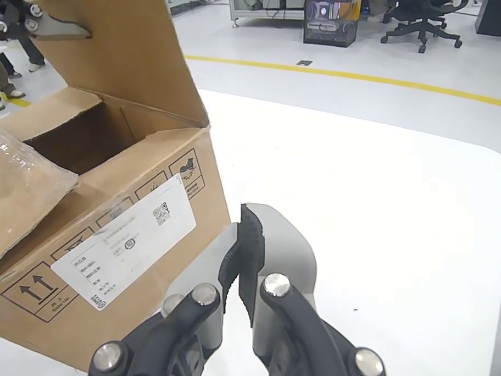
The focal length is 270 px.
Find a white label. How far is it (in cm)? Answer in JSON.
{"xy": [113, 258], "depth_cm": 23.1}
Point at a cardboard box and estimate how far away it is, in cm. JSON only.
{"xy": [57, 179], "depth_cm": 19.9}
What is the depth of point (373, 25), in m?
2.740
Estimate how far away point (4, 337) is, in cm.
18.4
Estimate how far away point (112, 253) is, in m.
0.228
